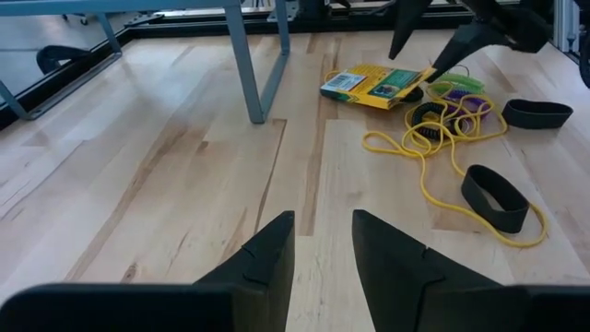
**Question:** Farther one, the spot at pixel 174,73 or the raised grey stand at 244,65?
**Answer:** the spot at pixel 174,73

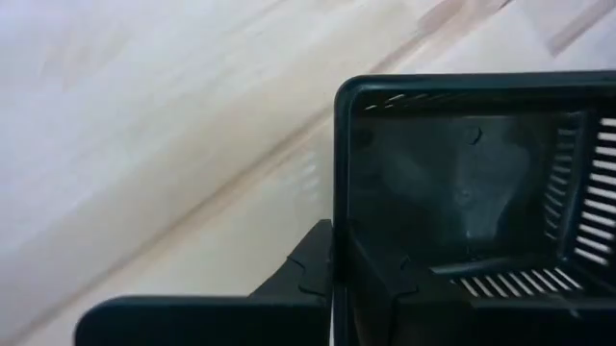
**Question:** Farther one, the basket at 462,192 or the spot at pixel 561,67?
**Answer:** the spot at pixel 561,67

